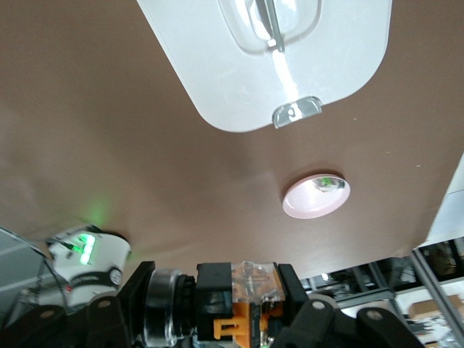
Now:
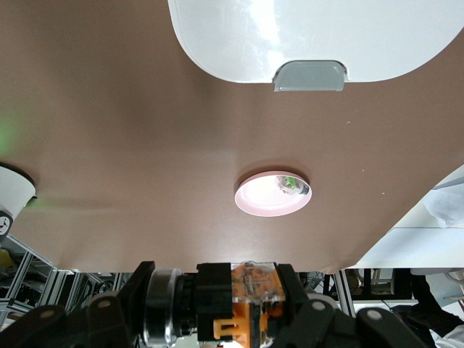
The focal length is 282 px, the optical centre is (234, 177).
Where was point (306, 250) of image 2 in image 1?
[368, 238]
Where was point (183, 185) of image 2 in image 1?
[238, 210]
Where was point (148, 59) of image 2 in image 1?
[186, 127]
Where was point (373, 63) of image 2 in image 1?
[335, 89]
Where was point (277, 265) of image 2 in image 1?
on the gripper
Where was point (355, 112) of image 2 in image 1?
[357, 110]
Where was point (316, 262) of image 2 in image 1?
[383, 247]
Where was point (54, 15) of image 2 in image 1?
[121, 122]
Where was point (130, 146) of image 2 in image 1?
[189, 192]
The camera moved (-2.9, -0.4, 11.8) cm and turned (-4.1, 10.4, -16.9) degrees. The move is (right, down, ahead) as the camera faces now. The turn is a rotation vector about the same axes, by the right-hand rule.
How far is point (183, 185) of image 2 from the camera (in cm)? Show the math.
Same point in image 1: (238, 210)
Lens distortion: small
Corrected for the turn = (238, 210) rotated by (4.1, -10.4, 16.9) degrees = (180, 182)
Disparity in x = 180 - 183 = -3 px, too small to triangulate
Depth: about 66.3 cm
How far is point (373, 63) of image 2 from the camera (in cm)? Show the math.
Same point in image 1: (335, 89)
Lens distortion: small
Corrected for the turn = (335, 89) rotated by (4.1, -10.4, 16.9) degrees = (305, 97)
Disparity in x = 305 - 373 = -68 px
Pixels from centre = 305 - 234 = 71 px
Depth = (focal length * move right - pixels from centre * move ahead) / disparity = (282 * (-2.9) - 71 * 11.8) / (-68) = (-817.8 - 837.8) / (-68) = -1655.6 / (-68) = 24.3 cm
